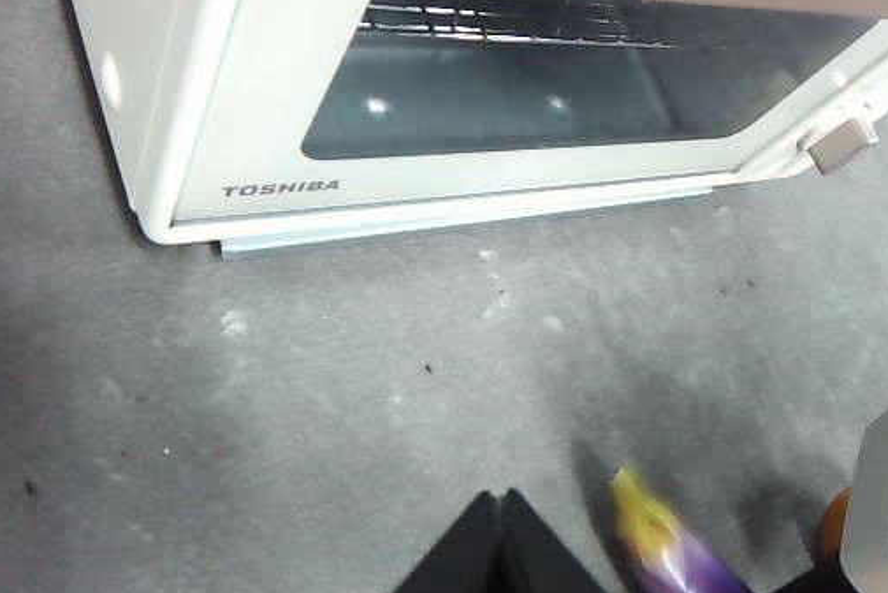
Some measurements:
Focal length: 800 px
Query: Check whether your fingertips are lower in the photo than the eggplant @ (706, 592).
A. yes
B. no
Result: B
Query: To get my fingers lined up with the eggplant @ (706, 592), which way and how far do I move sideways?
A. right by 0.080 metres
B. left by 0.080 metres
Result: A
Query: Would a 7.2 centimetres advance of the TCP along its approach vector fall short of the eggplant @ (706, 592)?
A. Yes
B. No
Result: A
